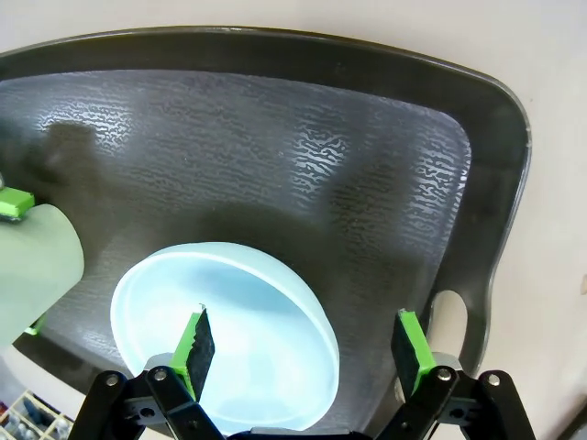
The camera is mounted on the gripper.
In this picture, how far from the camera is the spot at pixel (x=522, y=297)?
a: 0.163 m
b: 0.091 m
a

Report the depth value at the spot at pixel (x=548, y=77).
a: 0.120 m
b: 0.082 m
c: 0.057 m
a

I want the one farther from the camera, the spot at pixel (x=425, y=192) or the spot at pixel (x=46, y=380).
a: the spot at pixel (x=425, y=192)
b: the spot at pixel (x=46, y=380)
b

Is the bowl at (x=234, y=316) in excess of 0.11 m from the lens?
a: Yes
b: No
a

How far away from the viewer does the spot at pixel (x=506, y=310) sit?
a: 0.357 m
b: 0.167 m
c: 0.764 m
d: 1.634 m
b

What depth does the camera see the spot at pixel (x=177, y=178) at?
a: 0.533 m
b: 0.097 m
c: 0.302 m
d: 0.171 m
d

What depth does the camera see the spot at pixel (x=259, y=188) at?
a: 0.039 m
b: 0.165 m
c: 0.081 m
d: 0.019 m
b

